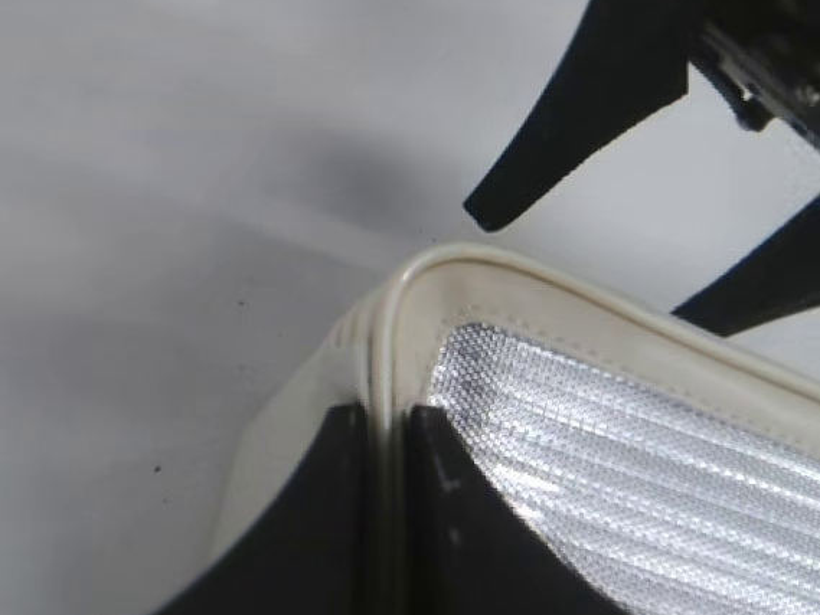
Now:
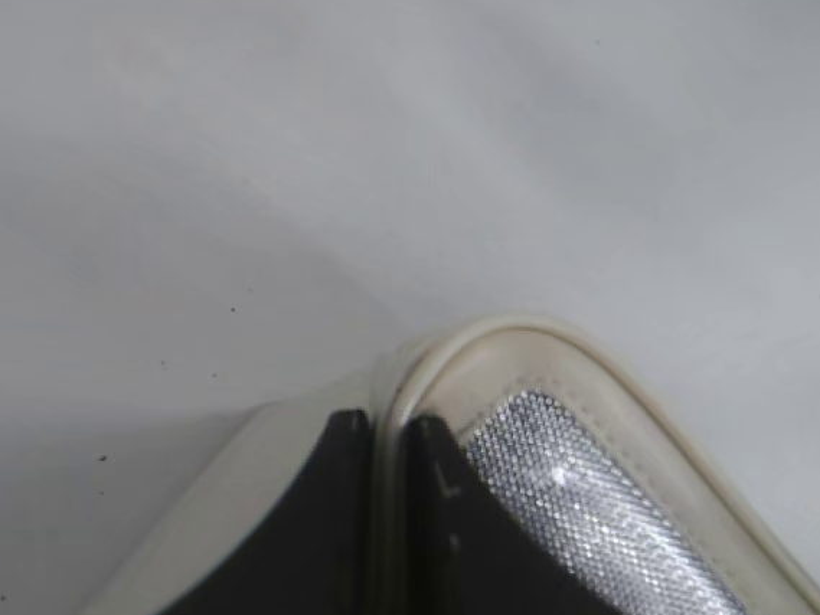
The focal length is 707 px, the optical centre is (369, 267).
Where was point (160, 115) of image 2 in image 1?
[124, 149]
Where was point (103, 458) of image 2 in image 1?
[157, 469]
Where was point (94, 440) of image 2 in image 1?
[148, 458]
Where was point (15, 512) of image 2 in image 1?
[95, 542]
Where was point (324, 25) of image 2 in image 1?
[253, 22]
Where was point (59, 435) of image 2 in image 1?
[116, 463]
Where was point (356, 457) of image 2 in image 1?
on the gripper
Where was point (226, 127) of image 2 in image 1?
[189, 142]
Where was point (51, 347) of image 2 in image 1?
[85, 386]
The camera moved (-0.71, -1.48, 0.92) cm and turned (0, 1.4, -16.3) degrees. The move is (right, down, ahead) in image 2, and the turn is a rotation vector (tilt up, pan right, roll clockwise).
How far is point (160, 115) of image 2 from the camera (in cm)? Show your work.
Match in image 1: (124, 149)
Lens distortion: small
Corrected for the turn = (124, 149) rotated by (0, -1.4, 16.3) degrees = (148, 81)
Parallax in y = 81 − 115 = -34 px
Pixels from centre = 81 − 267 = -186 px
Depth = (focal length × move down − pixels from centre × move ahead) / parallax = (707 × (-1.48) − (-186) × 0.92) / (-34) = (-1046.36 − (-171.12)) / (-34) = -875.24 / (-34) = 25.7 cm
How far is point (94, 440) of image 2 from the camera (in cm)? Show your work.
Match in image 1: (148, 458)
Lens distortion: small
Corrected for the turn = (148, 458) rotated by (0, -1.4, 16.3) degrees = (84, 387)
Parallax in y = 387 − 440 = -53 px
Pixels from centre = 387 − 267 = 120 px
Depth = (focal length × move down − pixels from centre × move ahead) / parallax = (707 × (-1.48) − 120 × 0.92) / (-53) = (-1046.36 − 110.4) / (-53) = -1156.76 / (-53) = 21.8 cm
